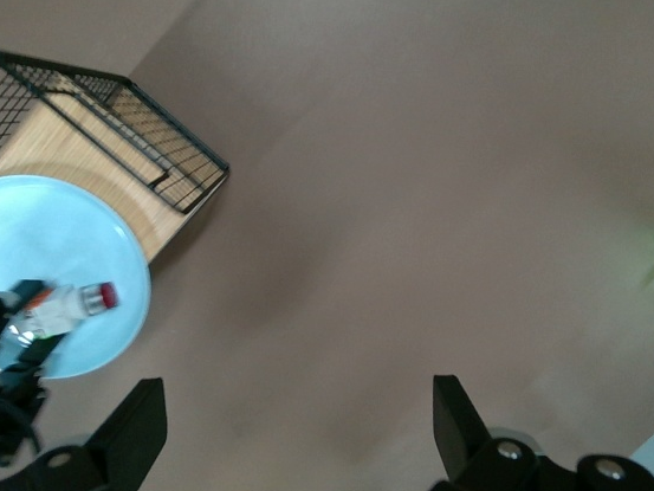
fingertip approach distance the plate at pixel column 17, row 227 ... 23.3 cm
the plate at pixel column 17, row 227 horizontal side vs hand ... left
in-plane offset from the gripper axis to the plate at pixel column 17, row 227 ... left: 25.5 cm; up: 2.4 cm
